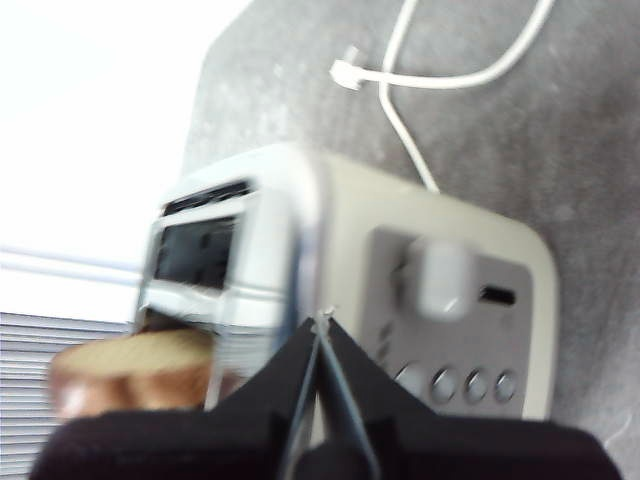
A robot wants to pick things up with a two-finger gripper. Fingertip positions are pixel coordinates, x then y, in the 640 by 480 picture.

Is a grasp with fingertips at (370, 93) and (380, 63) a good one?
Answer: Yes

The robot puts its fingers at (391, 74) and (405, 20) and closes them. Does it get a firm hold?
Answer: No

